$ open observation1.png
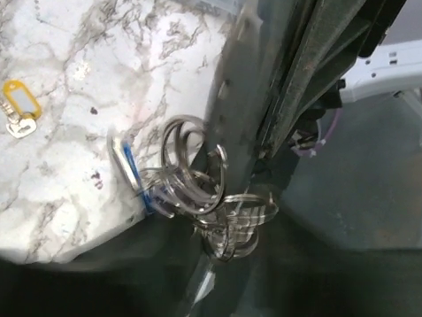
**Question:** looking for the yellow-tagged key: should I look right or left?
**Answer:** Left.

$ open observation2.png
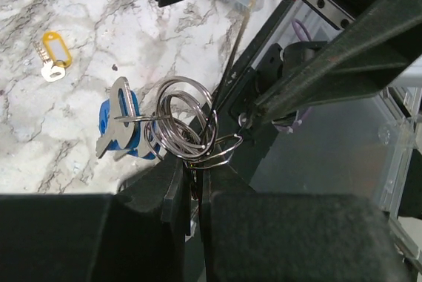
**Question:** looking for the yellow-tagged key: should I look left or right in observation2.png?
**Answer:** Left.

